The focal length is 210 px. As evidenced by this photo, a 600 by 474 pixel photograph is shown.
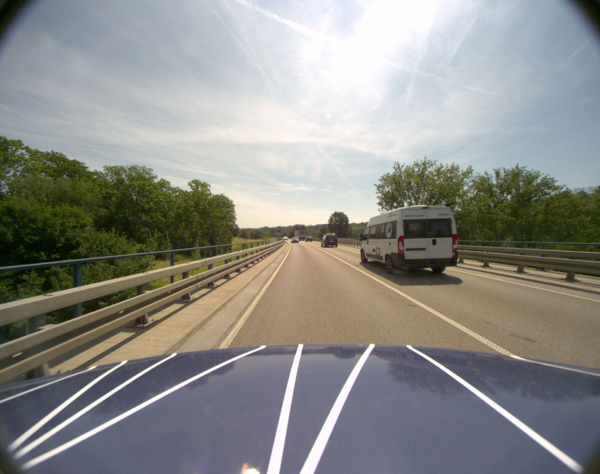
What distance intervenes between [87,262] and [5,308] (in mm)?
5647

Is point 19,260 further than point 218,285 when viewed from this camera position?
Yes

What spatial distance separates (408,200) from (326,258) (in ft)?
116

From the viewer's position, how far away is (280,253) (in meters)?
20.2

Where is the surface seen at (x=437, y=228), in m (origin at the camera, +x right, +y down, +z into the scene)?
(3.69, -0.30, 5.71)

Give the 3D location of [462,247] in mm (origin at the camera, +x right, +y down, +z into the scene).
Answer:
(4347, 219, 5679)

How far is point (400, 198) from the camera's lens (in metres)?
44.8

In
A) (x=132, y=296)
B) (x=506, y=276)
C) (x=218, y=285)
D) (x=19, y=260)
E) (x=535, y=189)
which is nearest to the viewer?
(x=132, y=296)

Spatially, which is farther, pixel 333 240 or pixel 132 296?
pixel 333 240

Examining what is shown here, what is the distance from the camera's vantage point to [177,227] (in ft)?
171

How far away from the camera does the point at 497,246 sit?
5.71 meters

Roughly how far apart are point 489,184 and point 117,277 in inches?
2885

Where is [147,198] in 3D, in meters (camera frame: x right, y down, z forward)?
(-36.42, -9.63, 49.82)

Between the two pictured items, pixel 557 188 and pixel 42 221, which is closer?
pixel 42 221

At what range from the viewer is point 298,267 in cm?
1122

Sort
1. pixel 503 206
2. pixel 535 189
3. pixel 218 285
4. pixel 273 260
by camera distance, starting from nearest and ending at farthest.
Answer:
1. pixel 218 285
2. pixel 273 260
3. pixel 503 206
4. pixel 535 189

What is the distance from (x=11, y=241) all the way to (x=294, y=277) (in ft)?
77.6

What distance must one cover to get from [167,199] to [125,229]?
11.7 m

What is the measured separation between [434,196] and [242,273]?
40.9m

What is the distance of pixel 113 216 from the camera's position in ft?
160

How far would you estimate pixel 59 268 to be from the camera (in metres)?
18.5

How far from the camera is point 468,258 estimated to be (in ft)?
18.6

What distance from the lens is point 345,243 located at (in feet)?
111
